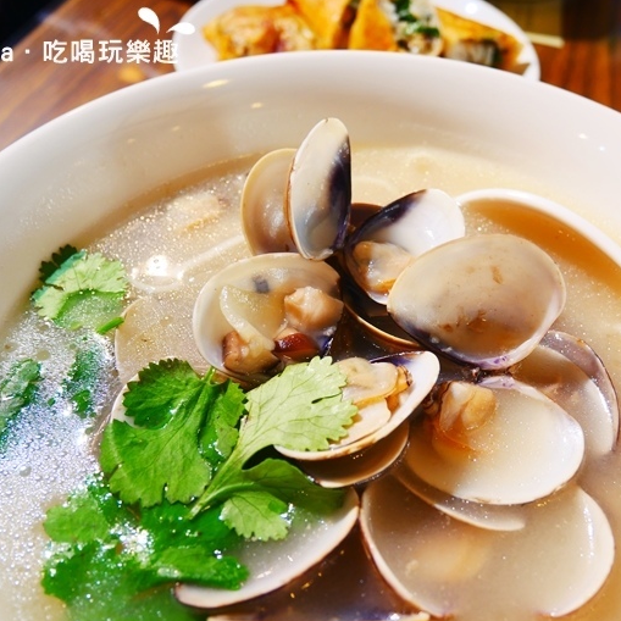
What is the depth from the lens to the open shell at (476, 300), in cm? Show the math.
Edges: (387, 300), (566, 300)
True size parallel to the image plane ≈ 4.6 cm
Size in the image = 566 − 387 = 179 px
Focal length ≈ 660 px
Depth = focal length × true size ÷ size in the image = 660 × 4.6 ÷ 179 = 17.0 cm
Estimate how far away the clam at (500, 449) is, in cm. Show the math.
Edges: (406, 451), (585, 450)
True size parallel to the image plane ≈ 4.5 cm
Size in the image = √((585 − 406)² + (451 − 450)²) = 179 px
Depth = focal length × true size ÷ size in the image = 660 × 4.5 ÷ 179 = 16.6 cm
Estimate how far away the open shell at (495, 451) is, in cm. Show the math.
Edges: (407, 449), (585, 447)
True size parallel to the image plane ≈ 4.5 cm
Size in the image = √((585 − 407)² + (449 − 447)²) = 178 px
Depth = focal length × true size ÷ size in the image = 660 × 4.5 ÷ 178 = 16.7 cm
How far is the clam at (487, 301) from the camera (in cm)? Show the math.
Edges: (387, 301), (565, 301)
True size parallel to the image plane ≈ 4.6 cm
Size in the image = 565 − 387 = 178 px
Depth = focal length × true size ÷ size in the image = 660 × 4.6 ÷ 178 = 17.1 cm
